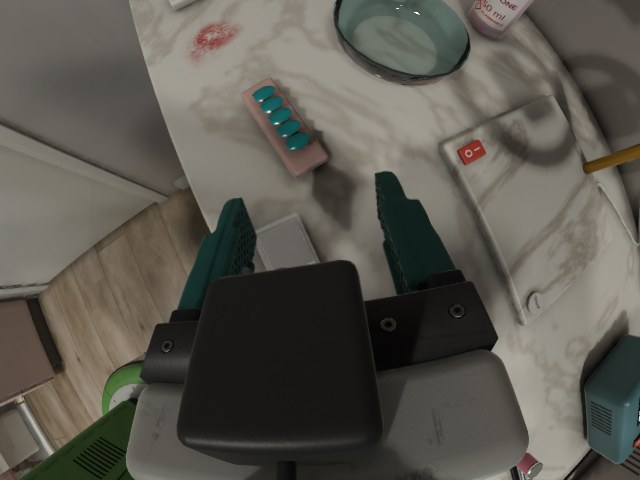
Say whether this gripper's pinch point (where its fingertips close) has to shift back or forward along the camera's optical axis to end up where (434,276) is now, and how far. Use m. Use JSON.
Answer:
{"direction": "back", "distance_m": 0.071}

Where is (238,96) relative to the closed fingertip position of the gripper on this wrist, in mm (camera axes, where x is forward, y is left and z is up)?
(94, 73, 119)

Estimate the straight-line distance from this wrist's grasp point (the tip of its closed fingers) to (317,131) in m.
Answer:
0.123

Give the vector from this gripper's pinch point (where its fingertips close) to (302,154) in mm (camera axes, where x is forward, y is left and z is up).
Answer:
(80, 10, 53)

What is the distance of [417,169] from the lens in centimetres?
25.2

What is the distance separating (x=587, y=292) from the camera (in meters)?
0.252

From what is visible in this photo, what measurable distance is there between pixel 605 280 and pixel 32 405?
2445 millimetres

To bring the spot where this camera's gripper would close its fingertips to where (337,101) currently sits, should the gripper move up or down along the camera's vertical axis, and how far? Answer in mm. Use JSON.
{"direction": "up", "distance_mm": 111}

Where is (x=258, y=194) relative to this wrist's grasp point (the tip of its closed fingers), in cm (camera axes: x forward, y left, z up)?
(9.0, 4.8, 2.1)

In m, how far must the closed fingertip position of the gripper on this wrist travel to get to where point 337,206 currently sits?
0.094

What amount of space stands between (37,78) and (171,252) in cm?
84.3

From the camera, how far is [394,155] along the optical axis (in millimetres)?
252

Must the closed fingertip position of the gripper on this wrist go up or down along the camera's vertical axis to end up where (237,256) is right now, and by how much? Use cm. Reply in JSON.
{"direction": "down", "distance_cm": 2.6}

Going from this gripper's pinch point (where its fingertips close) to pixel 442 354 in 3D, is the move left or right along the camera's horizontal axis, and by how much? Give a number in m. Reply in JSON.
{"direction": "right", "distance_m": 0.032}

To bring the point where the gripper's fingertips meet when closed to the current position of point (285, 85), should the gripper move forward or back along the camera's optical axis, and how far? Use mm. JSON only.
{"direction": "forward", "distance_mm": 96}

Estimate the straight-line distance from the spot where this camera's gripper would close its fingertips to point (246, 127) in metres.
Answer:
0.140

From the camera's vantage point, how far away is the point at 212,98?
25.1cm

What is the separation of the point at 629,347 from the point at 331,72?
0.505 metres

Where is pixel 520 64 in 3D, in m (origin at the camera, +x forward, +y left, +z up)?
(0.265, -0.254, 0.222)

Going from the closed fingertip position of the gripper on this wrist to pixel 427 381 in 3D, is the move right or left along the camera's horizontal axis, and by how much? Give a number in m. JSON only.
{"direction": "right", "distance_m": 0.027}
